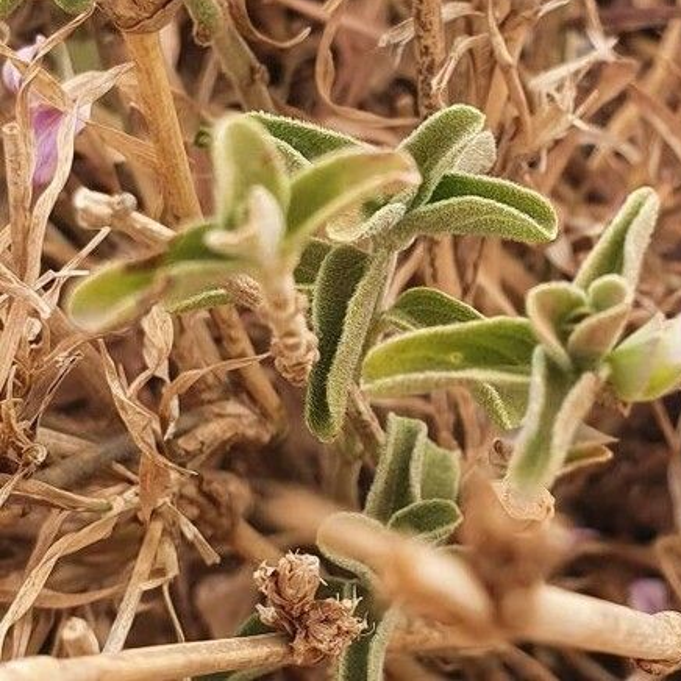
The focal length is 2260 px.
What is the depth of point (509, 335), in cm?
20.4
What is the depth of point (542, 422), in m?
0.19
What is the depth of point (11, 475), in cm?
24.1
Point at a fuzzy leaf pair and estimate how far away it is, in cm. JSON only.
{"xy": [241, 224], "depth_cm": 18.9}
